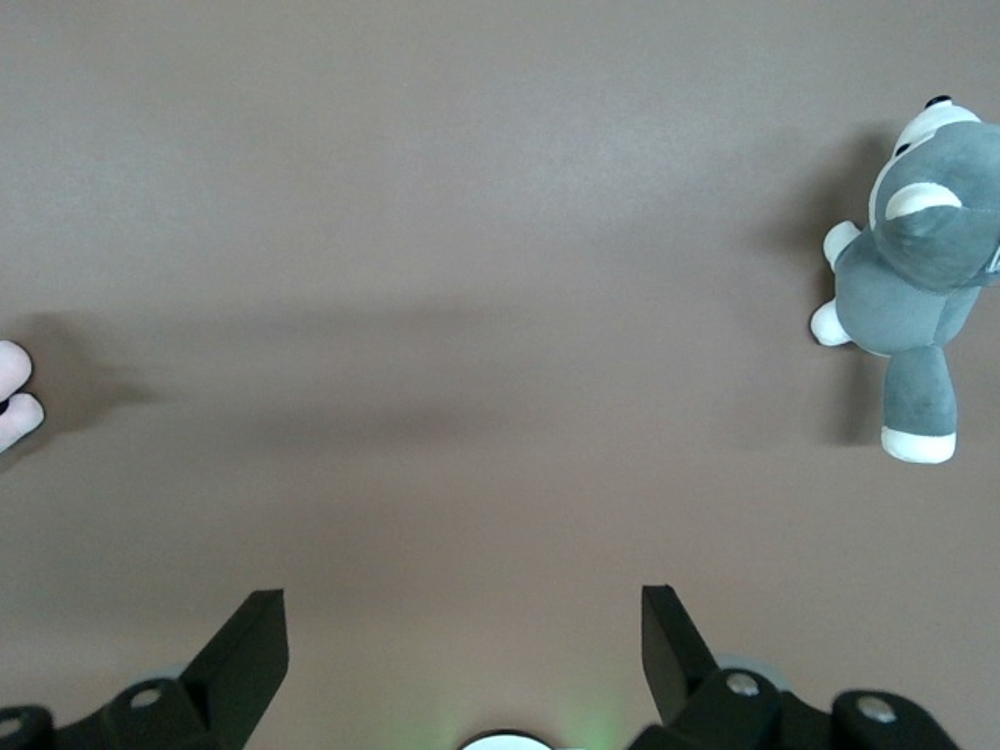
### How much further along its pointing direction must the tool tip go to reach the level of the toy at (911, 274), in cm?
About 28.7 cm along the axis.

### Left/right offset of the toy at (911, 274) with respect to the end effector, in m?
It comes to 0.313 m right.

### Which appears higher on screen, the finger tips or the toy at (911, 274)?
In the photo, the toy at (911, 274) appears higher than the finger tips.

